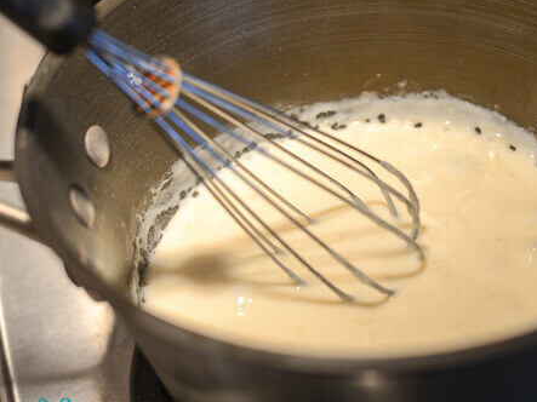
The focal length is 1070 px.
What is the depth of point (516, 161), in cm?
38.2
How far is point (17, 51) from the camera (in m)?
0.439
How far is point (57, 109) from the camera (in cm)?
29.6
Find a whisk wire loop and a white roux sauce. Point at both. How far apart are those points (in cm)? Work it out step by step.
Whisk wire loop: at (243, 125), depth: about 31.7 cm
White roux sauce: at (469, 241), depth: about 35.3 cm
Gap across the image: about 7.9 cm
Depth gap = 35.3 - 31.7 = 3.6 cm
Straight-line distance = sqrt(gap across the image^2 + depth gap^2) = sqrt(7.9^2 + 3.6^2) = 8.7 cm
